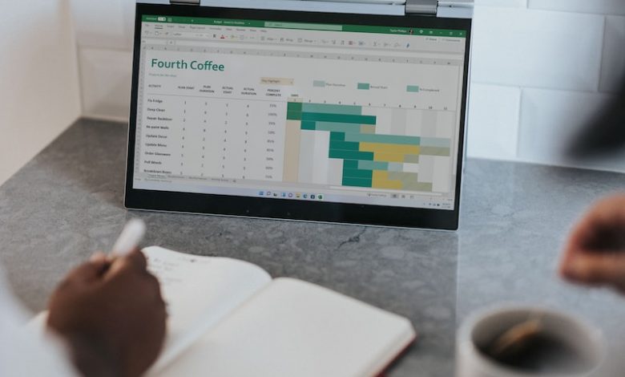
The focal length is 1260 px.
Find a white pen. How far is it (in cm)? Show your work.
Location: (129, 237)
Endpoints: (114, 256), (142, 220)
Size in pixels = √((142 - 114)² + (256 - 220)²) = 46 px
True size ≈ 3.6 cm
Distance from the camera = focal length · true size / size in pixels = 1260 · 3.6 / 46 = 98.6 cm
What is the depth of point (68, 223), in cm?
122.1
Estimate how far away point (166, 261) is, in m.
1.128
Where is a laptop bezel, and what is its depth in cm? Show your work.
Location: (278, 203)
Endpoints: (129, 126), (463, 147)
Size in pixels = √((463 - 129)² + (147 - 126)²) = 335 px
True size ≈ 32.4 cm
Distance from the camera = focal length · true size / size in pixels = 1260 · 32.4 / 335 = 121.9 cm
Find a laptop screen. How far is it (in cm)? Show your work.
Location: (300, 111)
Endpoints: (136, 101), (463, 120)
Size in pixels = √((463 - 136)² + (120 - 101)²) = 328 px
True size ≈ 31.5 cm
Distance from the camera = focal length · true size / size in pixels = 1260 · 31.5 / 328 = 121.0 cm
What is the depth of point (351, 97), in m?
1.207
